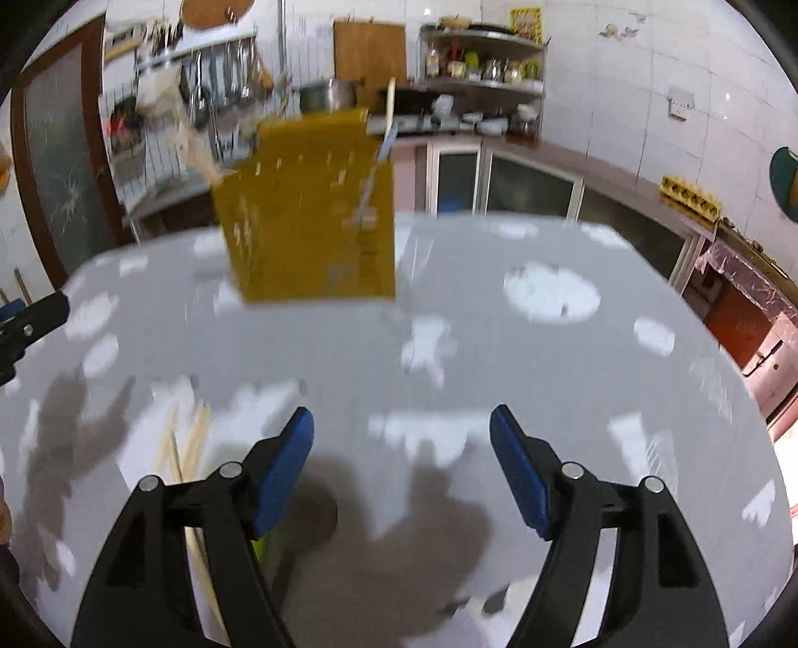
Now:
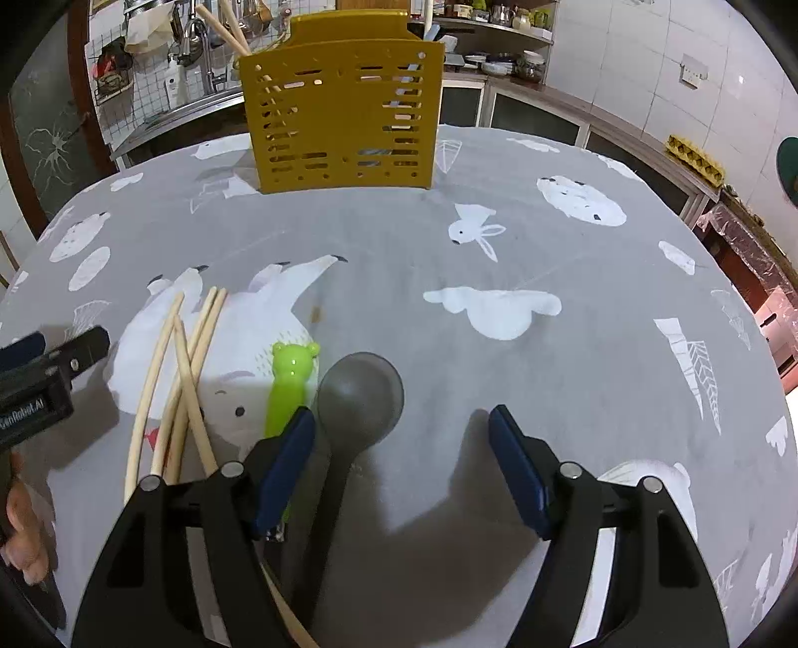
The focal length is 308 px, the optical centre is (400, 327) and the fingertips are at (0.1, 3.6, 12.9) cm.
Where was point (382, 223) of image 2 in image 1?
[343, 347]
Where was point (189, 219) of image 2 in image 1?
[184, 324]
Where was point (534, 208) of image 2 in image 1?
[495, 317]
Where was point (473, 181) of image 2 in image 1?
[438, 286]
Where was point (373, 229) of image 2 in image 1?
[335, 355]
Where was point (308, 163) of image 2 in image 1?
[281, 280]
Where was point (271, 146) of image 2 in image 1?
[247, 264]
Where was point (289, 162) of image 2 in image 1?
[264, 278]
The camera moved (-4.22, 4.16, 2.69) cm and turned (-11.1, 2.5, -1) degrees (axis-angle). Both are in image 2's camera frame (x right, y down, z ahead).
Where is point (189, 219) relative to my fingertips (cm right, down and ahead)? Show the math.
In image 1: (184, 324)
Lens distortion: too large to triangulate
Estimated depth ~ 21.2 cm
Right of the camera ~ -18.6 cm
Down from the camera ~ -9.5 cm
Offset = (right, down, depth) - fingertips = (-18.6, -9.5, 21.2) - (0.1, 3.6, 12.9) = (-18.7, -13.1, 8.3) cm
Between the fingers? no
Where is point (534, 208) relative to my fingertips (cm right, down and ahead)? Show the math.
In image 1: (495, 317)
Lens distortion: too large to triangulate
Estimated depth ~ 23.3 cm
Right of the camera ~ 11.6 cm
Down from the camera ~ -10.3 cm
Offset = (right, down, depth) - fingertips = (11.6, -10.3, 23.3) - (0.1, 3.6, 12.9) = (11.5, -13.9, 10.4) cm
Between the fingers? no
